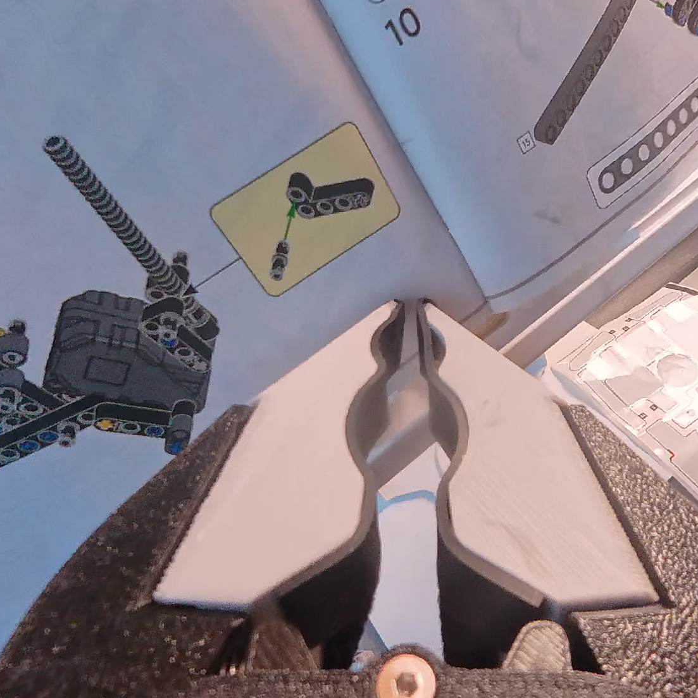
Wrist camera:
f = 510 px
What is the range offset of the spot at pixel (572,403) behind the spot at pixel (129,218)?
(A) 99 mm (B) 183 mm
B
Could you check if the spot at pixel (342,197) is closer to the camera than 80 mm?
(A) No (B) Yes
A
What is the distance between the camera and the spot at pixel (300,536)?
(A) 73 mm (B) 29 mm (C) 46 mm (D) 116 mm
A
